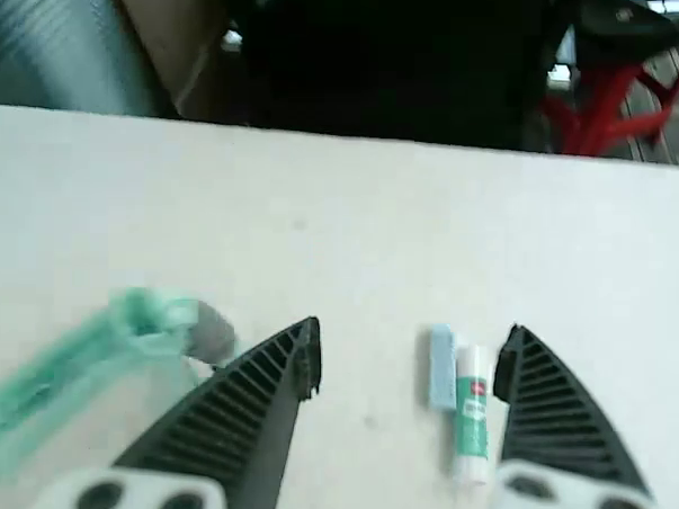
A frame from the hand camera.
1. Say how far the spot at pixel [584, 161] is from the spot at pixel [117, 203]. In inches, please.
15.1
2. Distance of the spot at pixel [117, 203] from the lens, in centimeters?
40.5
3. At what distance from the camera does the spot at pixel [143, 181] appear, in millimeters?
417
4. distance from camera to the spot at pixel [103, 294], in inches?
14.2
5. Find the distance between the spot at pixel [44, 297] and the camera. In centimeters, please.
36.1
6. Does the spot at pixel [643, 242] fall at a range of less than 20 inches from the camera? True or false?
True.
